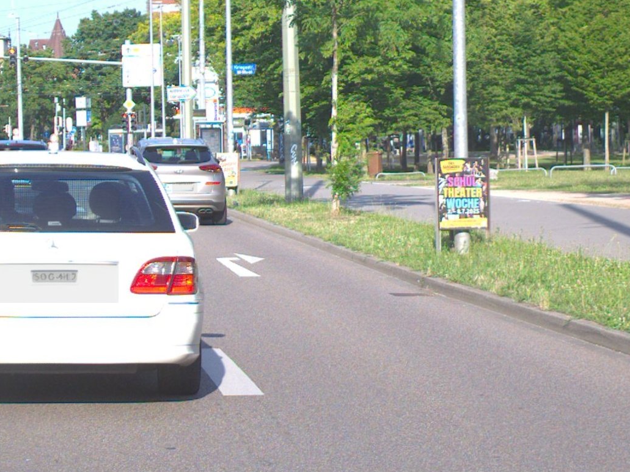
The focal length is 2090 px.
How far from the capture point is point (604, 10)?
75235mm

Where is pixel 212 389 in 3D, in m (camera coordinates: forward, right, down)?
(11.69, -0.57, 0.85)

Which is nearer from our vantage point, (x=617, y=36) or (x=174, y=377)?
(x=174, y=377)

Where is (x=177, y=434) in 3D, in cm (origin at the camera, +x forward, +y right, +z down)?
(1096, -72, 103)

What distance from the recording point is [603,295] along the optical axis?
18.4 m

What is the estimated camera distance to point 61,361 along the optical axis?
1111 cm

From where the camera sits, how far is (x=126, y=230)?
11.3m

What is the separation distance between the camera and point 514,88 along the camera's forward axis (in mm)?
74998

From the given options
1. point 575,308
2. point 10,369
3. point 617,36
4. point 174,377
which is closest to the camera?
point 10,369

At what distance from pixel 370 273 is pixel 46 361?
46.2 feet

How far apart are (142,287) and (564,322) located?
702 centimetres

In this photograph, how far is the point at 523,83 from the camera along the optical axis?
76.0m

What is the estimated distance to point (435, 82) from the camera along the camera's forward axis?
77731mm

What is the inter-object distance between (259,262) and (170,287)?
1555cm

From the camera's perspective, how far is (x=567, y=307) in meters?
17.9

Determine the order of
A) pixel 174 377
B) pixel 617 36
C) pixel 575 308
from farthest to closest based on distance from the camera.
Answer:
1. pixel 617 36
2. pixel 575 308
3. pixel 174 377

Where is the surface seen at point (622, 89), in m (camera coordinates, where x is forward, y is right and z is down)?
(75.51, 11.02, -5.24)

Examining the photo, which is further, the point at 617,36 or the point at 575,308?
the point at 617,36

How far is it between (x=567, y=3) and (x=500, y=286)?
6050cm

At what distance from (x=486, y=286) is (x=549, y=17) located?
55.2 metres

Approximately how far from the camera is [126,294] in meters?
11.2

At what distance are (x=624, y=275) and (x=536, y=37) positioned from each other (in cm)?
5771

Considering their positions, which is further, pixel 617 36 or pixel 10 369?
pixel 617 36
